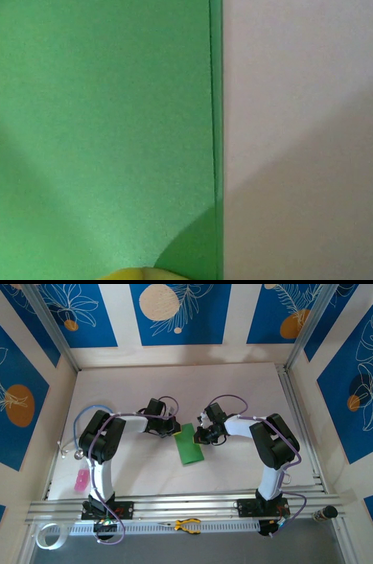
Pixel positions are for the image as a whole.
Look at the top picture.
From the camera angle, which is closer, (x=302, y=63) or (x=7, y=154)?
(x=302, y=63)

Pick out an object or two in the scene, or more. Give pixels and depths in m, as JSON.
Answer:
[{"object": "paper", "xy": [70, 100], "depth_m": 0.090}]

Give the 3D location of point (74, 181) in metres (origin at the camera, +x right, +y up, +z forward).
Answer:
(-0.027, -0.010, 0.096)

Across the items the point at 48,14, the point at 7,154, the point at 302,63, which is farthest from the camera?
the point at 7,154

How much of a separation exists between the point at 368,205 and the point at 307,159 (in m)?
0.011

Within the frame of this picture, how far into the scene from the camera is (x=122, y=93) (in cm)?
8.2

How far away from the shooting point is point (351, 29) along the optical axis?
0.059m

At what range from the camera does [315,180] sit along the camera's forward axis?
6.7cm

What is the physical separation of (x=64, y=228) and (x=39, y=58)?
43 mm

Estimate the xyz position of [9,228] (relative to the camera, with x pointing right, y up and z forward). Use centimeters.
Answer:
(-5.2, -2.6, 11.6)

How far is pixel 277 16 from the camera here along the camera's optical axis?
0.063 metres

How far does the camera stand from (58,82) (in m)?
0.091

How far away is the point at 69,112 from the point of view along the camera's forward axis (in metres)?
0.091

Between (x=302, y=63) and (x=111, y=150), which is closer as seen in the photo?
(x=302, y=63)

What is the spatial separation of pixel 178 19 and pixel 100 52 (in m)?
0.019

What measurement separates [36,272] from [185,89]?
0.076m

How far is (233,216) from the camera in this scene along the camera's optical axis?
0.076 metres

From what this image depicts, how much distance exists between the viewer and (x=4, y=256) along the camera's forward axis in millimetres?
122
